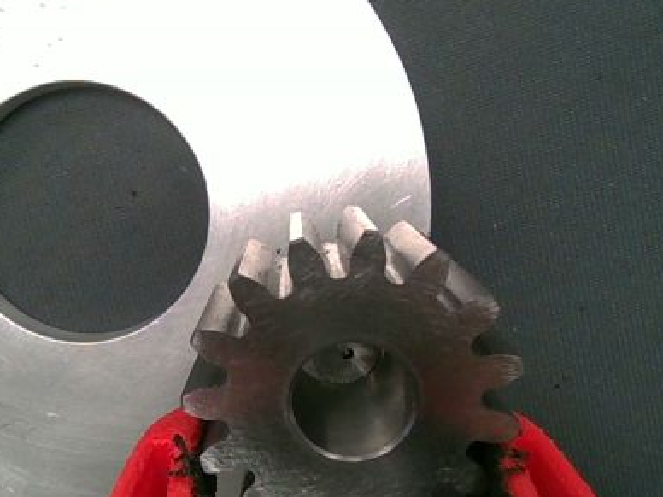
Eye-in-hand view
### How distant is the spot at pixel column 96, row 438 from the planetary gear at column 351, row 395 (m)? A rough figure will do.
Roughly 0.07 m

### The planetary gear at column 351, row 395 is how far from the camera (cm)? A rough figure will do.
Roughly 9 cm

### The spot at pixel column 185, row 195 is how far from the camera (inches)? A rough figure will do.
Roughly 5 in

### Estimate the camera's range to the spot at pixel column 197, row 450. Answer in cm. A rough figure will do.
Roughly 8 cm

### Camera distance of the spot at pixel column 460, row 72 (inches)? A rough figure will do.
Roughly 5 in

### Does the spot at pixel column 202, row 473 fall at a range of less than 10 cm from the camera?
Yep

